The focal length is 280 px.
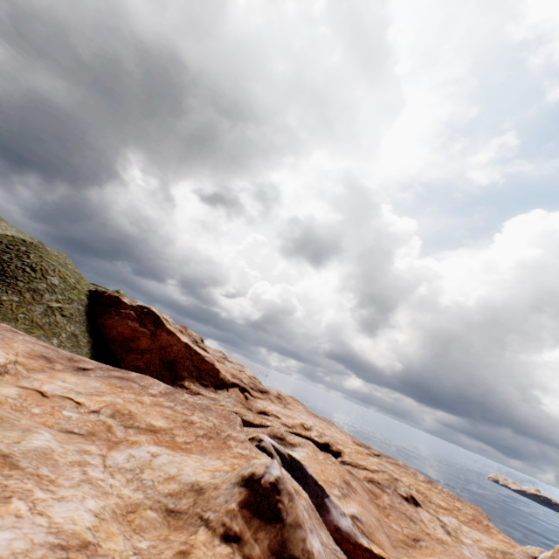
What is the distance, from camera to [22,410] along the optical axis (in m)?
15.6

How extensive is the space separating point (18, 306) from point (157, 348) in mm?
15523

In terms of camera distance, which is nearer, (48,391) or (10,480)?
(10,480)

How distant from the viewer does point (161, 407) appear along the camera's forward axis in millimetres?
22000

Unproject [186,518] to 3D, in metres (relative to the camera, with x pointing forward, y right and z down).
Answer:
(12.11, -4.03, 10.35)

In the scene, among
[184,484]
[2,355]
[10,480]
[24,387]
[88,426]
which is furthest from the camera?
[2,355]

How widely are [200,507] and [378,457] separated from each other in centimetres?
4920

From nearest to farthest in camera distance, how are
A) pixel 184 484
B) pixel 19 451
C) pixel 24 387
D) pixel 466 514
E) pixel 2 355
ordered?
pixel 19 451 → pixel 184 484 → pixel 24 387 → pixel 2 355 → pixel 466 514

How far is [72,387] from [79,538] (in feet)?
49.0

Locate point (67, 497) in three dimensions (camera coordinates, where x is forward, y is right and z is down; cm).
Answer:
(1017, -771, 793)

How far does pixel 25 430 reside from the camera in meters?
13.3

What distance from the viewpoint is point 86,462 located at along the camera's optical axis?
13180 millimetres

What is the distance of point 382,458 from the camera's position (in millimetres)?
50688

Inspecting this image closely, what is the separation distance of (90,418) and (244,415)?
2081 centimetres

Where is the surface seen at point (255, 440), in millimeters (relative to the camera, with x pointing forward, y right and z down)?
(21609, -1857, 12459)

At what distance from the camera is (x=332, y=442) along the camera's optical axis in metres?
34.4

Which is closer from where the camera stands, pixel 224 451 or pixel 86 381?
pixel 224 451

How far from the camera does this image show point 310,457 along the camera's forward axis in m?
23.2

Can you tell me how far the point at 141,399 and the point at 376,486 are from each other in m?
23.9

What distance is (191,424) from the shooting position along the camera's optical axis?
2112 cm

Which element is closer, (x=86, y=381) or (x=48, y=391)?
(x=48, y=391)

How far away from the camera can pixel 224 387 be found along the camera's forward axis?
140 ft

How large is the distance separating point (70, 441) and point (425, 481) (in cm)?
5551
